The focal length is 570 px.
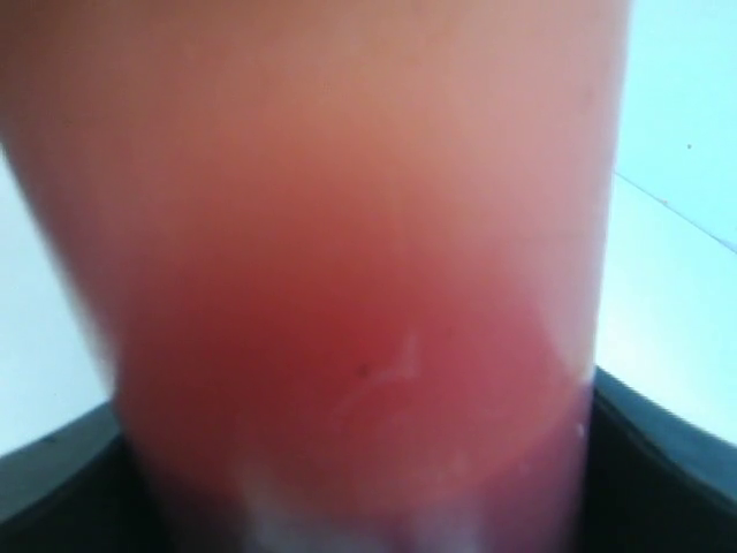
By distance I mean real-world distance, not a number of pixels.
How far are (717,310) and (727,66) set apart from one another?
0.177 m

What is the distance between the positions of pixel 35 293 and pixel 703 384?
49.0 centimetres

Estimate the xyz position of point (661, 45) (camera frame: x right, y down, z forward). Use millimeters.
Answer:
(237, -168, 463)

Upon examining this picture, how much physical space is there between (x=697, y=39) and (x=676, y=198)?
0.132 metres

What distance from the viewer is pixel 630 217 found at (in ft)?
1.669

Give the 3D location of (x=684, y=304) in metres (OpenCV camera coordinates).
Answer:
(0.232, 0.037, 0.419)

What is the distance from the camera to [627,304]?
42.1cm

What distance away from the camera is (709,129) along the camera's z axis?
17.50 inches

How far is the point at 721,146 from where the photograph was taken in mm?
439

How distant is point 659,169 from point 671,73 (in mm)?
84

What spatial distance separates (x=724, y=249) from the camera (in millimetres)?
468

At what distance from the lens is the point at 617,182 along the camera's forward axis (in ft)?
1.818

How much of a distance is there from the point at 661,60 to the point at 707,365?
250 mm

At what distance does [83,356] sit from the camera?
0.401 m

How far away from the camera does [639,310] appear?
416mm

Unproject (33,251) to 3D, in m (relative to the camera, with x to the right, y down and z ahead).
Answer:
(-0.293, -0.002, 0.503)

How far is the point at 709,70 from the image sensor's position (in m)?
0.429
